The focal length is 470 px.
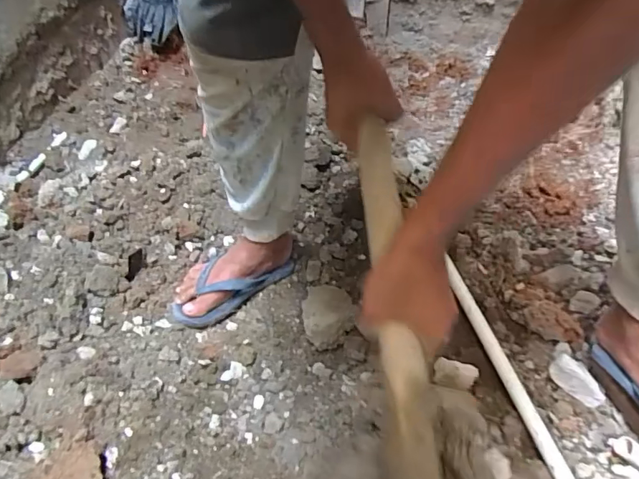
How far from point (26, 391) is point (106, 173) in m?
0.493

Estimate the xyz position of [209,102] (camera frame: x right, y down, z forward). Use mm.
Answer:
(-145, -180, 622)

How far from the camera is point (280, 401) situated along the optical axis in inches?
29.71

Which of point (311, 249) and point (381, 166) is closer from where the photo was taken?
point (381, 166)

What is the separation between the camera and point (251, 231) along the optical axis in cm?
83.7

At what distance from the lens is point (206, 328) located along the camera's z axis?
0.832 m

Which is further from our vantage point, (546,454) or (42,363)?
(42,363)

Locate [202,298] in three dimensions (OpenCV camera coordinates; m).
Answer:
(-0.207, 0.105, 0.833)

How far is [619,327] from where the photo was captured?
64.2cm

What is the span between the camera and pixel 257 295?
0.874m

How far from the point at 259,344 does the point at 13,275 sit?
0.483 meters

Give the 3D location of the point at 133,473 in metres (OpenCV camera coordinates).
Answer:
(-0.243, 0.305, 0.614)

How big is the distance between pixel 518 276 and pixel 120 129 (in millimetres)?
945

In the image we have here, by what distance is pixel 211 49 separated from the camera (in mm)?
520

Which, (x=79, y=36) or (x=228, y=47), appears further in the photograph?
(x=79, y=36)

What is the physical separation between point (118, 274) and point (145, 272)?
0.054m

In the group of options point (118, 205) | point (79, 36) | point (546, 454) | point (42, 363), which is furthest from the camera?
point (79, 36)

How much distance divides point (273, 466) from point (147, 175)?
25.62 inches

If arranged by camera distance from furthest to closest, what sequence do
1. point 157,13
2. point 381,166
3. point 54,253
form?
point 157,13 → point 54,253 → point 381,166

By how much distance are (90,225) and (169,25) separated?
2.622 feet

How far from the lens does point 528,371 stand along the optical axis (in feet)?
2.456

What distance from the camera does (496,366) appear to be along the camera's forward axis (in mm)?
722

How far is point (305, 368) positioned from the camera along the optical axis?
79.1 cm
